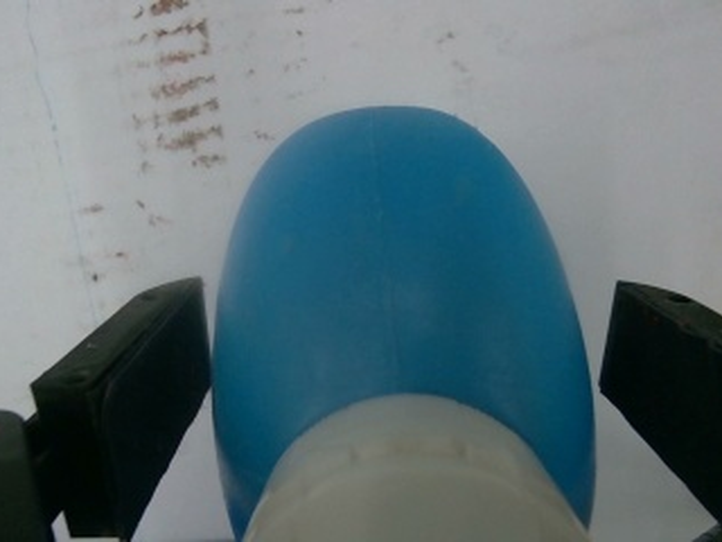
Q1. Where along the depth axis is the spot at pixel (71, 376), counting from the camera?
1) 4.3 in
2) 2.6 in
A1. 2)

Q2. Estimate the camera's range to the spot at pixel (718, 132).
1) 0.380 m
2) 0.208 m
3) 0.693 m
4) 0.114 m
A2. 2)

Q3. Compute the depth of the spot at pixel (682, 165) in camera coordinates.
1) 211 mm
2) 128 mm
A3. 1)

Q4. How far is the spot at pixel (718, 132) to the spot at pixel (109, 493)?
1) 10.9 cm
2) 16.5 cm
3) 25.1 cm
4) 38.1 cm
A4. 3)

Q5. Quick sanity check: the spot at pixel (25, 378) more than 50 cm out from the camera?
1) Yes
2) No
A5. 2)

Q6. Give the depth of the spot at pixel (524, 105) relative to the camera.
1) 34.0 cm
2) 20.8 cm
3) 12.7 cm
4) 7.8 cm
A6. 2)

